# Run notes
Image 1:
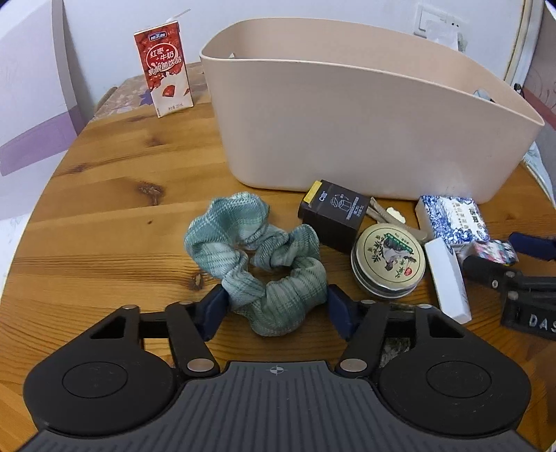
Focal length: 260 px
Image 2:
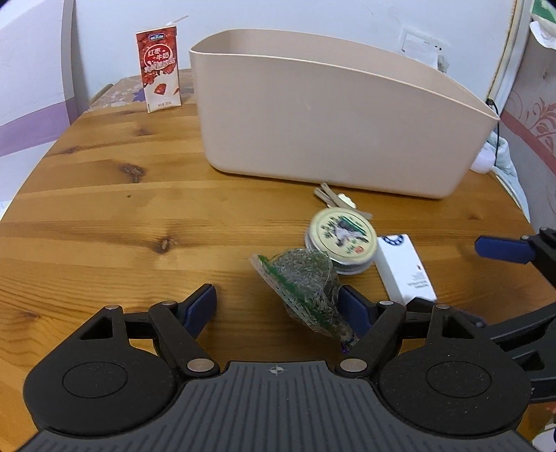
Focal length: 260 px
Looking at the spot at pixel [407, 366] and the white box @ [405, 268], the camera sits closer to the spot at pixel [407, 366].
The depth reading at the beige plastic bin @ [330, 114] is 178 mm.
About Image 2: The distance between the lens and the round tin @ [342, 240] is 187 mm.
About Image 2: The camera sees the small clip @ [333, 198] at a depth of 231 mm.
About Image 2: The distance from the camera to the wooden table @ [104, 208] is 215 mm.
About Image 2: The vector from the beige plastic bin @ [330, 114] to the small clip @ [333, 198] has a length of 78 mm.
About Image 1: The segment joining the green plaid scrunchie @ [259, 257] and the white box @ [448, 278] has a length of 139 mm.
